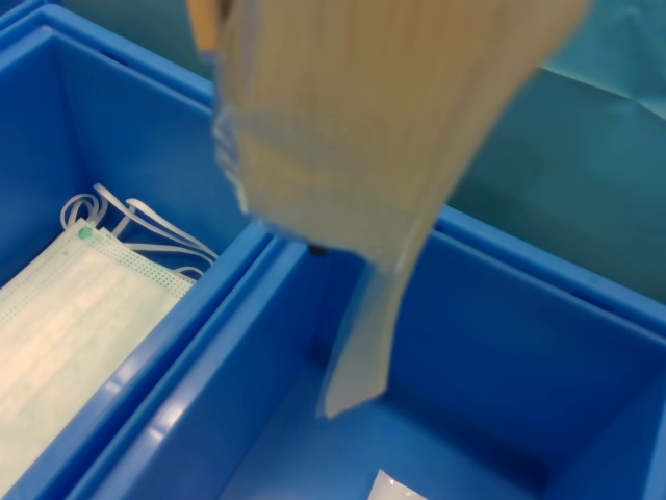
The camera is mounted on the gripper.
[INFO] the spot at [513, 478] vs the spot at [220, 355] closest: the spot at [220, 355]
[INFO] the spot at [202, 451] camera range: 24 cm
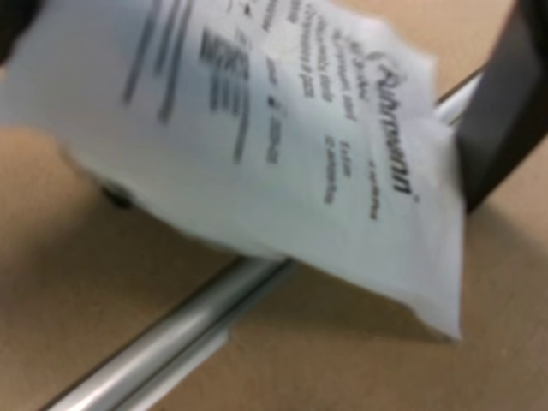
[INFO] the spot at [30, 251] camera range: 11 cm
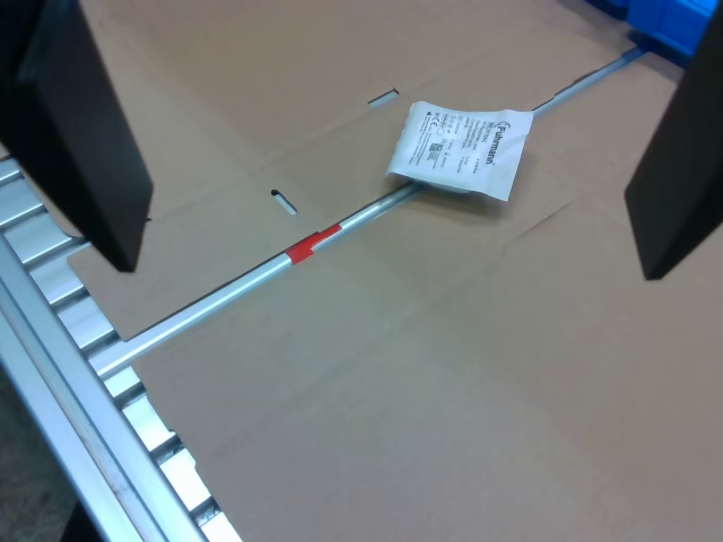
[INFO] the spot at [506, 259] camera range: 44 cm
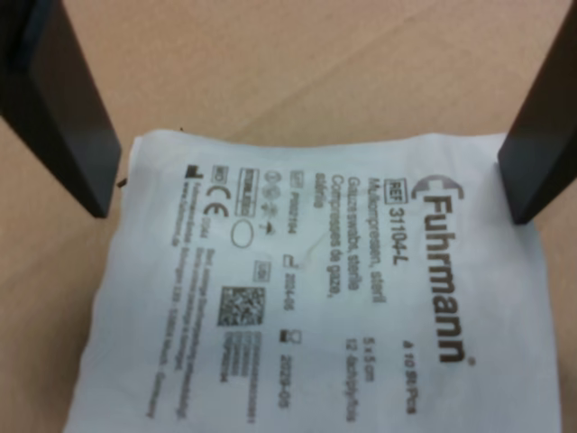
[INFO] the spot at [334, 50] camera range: 20 cm
